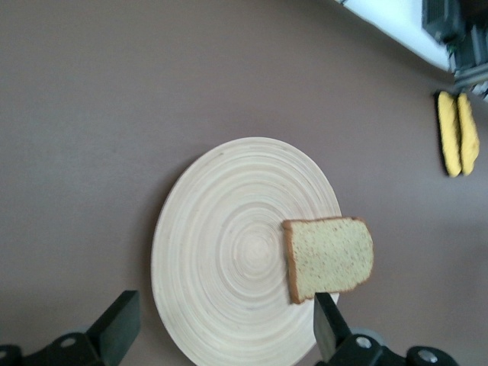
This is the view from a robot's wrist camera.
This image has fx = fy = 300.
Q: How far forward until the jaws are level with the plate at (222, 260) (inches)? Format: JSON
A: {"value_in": 7.8}
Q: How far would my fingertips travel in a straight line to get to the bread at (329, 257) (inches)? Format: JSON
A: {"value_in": 11.6}
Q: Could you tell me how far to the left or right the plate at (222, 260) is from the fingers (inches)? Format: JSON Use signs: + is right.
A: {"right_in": -0.8}
